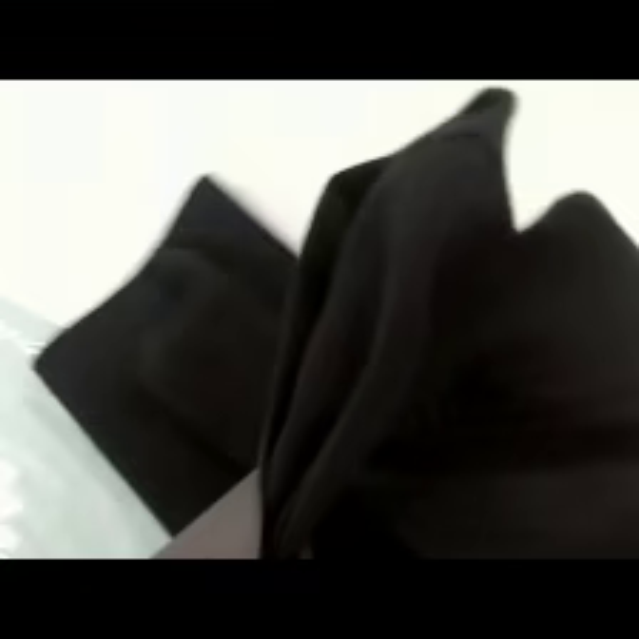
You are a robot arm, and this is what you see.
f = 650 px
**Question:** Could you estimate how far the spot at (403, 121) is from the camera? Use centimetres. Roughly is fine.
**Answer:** approximately 31cm

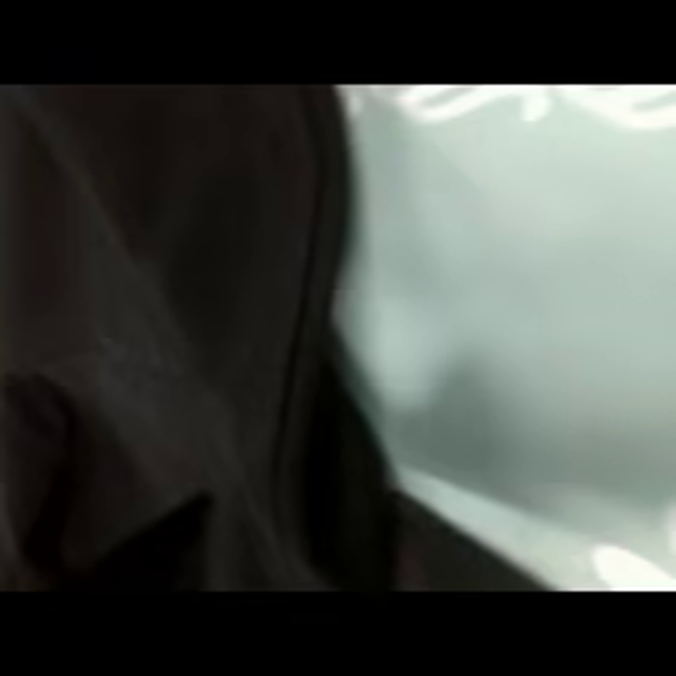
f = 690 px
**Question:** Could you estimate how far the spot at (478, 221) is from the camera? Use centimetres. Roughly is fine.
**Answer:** approximately 13cm

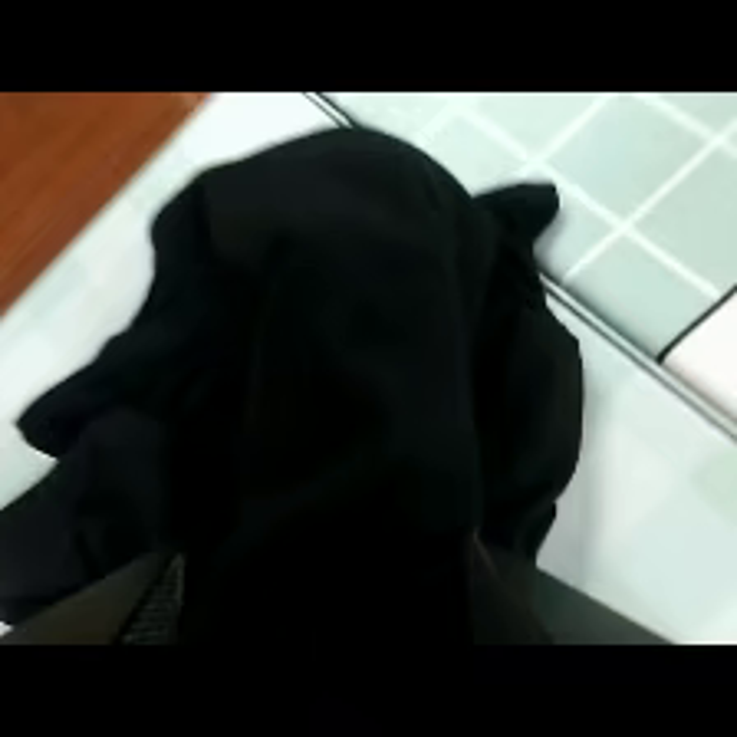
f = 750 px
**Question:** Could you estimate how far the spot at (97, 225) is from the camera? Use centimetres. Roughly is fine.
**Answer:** approximately 41cm

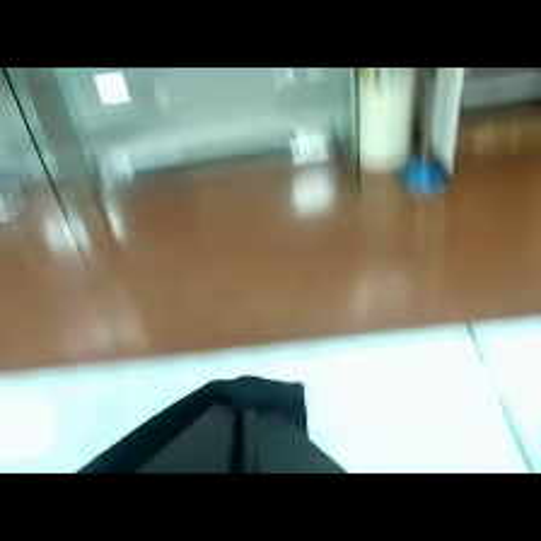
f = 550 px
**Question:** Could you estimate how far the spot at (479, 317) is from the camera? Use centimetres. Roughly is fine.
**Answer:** approximately 84cm

